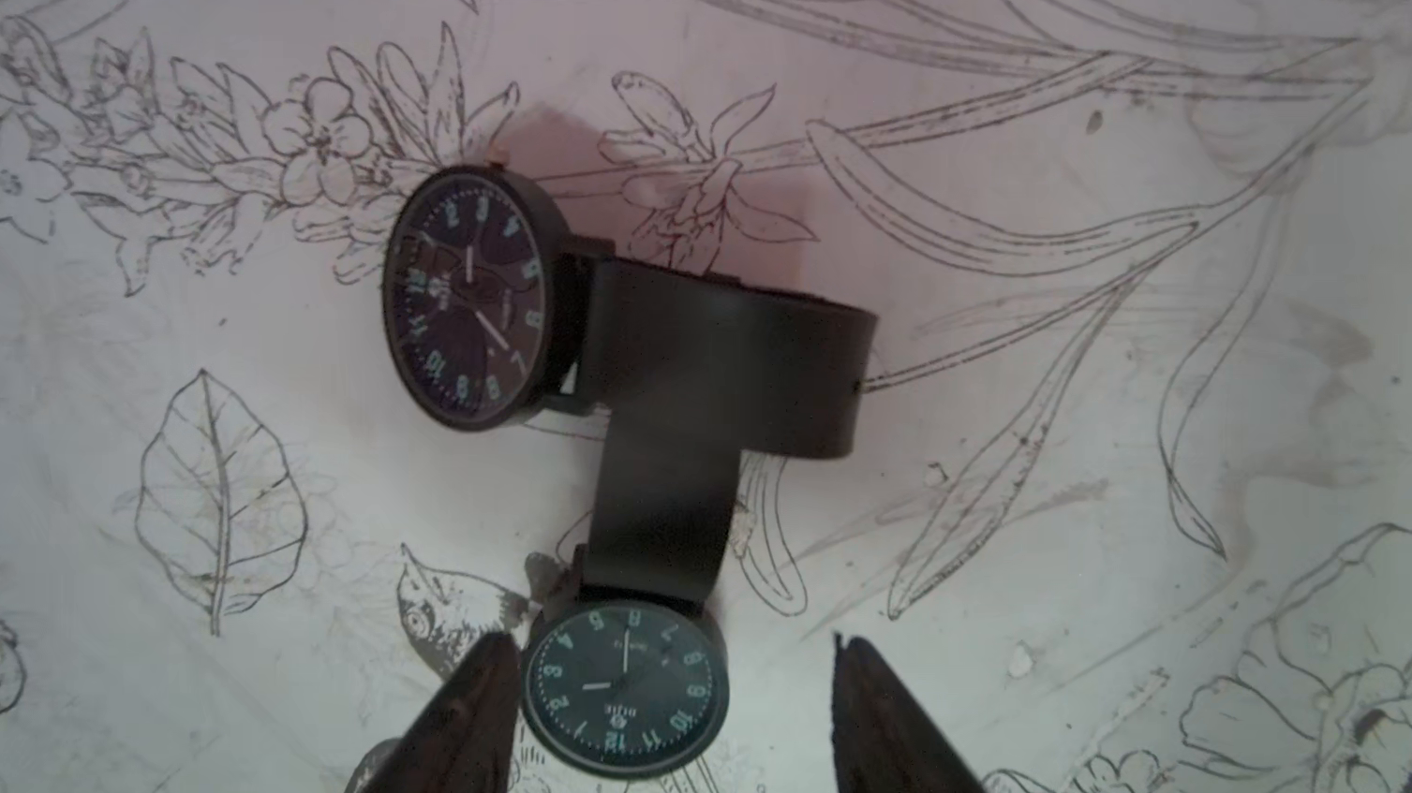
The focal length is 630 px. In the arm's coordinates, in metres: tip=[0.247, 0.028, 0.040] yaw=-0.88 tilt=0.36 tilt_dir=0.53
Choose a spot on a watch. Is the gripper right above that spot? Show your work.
Watch: at (524, 324)
Where the gripper would land: (673, 602)
Error right in the image ≈ -0.023 m
Error up in the image ≈ 0.049 m
Image right, in the arm's axes = (cos(yaw), sin(yaw)) = (cos(-0.88), sin(-0.88)) = (0.637, -0.771)
Image up, in the arm's axes = (-sin(yaw), cos(yaw)) = (0.771, 0.637)
Move = error right * image right + error up * image up = -0.023 * (0.637, -0.771) + 0.049 * (0.771, 0.637) = (0.023, 0.049) m
Goal = tip + move = (0.247, 0.028) + (0.023, 0.049) = (0.270, 0.077) m
Distance to move = sqrt(0.023^2 + 0.049^2) = 0.054 m
Lined up (within 0.02 m)? 0.054 >= 0.02, so no
